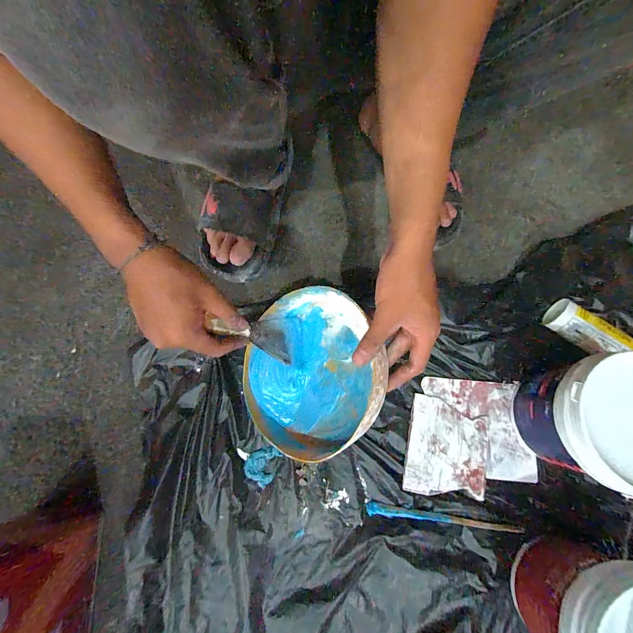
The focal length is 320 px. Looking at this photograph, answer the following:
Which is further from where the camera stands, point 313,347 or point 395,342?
point 313,347

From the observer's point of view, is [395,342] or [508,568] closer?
[395,342]

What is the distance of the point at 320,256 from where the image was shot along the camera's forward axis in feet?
1.725

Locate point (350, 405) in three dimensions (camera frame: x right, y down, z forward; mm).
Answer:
(40, 106, 381)

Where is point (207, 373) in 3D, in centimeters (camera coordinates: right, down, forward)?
(-15.2, 8.0, 44.5)

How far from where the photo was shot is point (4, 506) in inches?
15.97

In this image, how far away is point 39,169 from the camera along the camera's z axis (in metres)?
0.279

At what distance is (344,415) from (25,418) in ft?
1.456

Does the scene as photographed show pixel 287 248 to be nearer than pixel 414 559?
No

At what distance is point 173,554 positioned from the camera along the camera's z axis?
0.394 m

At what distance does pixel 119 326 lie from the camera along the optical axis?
485 mm

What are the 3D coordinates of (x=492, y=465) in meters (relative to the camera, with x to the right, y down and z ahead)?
(0.237, 0.201, 0.430)

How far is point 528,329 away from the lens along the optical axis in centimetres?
48.2

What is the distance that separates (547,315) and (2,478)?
0.798 meters

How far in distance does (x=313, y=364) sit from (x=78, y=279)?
1.322ft

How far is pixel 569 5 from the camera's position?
0.252 m

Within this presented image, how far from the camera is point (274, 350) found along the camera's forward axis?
40.1 cm

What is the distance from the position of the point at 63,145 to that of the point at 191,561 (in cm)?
46.8

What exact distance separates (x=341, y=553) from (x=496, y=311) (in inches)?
15.91

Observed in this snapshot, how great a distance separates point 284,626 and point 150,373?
1.164ft

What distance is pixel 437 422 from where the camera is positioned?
44.2 cm
